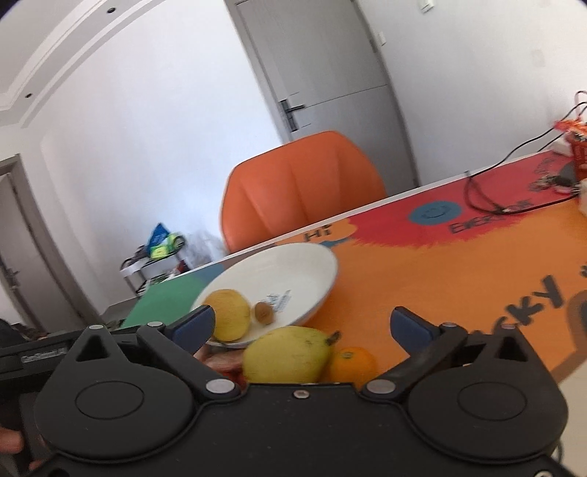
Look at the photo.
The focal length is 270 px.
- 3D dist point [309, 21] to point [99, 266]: 2.81 metres
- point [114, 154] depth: 1.75 metres
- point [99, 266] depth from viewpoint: 2.15 metres
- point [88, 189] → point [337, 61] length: 2.29 metres
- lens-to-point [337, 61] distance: 1.57 metres
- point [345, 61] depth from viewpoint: 1.58 metres
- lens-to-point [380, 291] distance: 0.30 metres
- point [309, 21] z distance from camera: 1.44 metres
